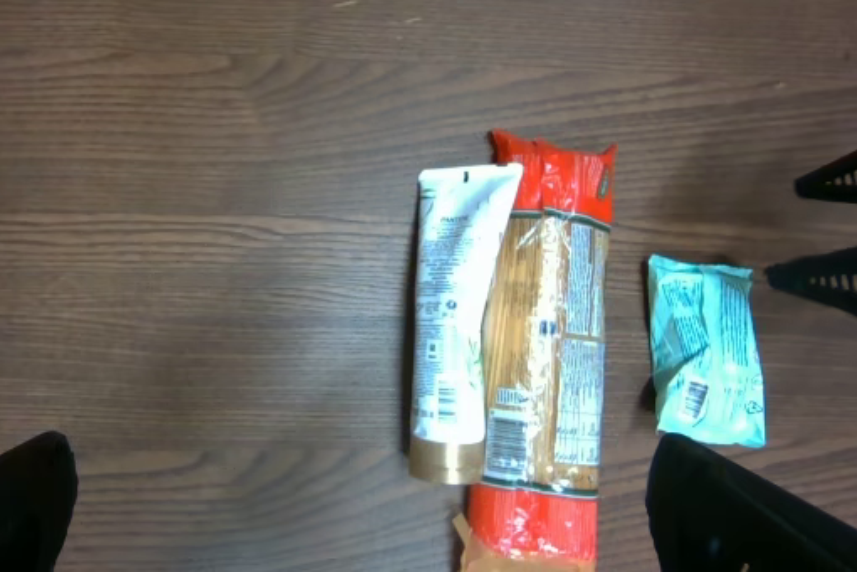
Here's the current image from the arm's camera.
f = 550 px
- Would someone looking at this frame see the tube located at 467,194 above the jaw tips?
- Yep
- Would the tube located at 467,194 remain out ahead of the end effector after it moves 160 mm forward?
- Yep
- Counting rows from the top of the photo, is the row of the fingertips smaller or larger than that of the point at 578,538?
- Smaller
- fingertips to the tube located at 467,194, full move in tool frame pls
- 78 mm right, 45 mm down, 287 mm forward
